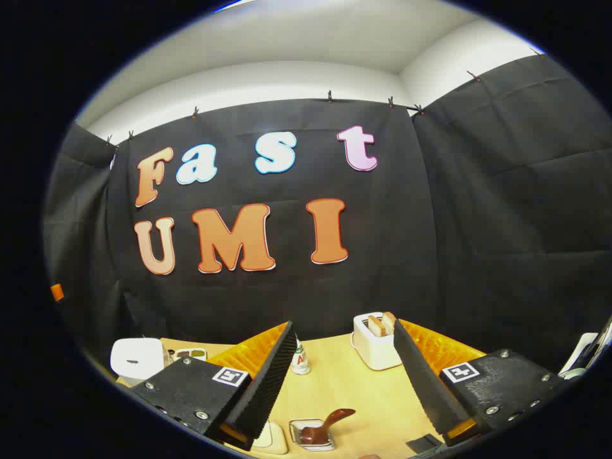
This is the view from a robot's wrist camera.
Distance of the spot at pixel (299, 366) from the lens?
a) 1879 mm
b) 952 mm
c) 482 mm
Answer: c)
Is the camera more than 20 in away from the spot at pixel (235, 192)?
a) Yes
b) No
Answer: a)
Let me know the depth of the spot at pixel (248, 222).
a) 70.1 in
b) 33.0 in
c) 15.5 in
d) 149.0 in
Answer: b)
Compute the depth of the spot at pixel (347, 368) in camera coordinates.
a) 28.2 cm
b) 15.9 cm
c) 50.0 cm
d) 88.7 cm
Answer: c)
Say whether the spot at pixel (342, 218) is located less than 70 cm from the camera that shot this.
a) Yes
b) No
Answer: b)
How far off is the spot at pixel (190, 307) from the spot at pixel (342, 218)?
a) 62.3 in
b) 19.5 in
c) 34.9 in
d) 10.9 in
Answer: c)
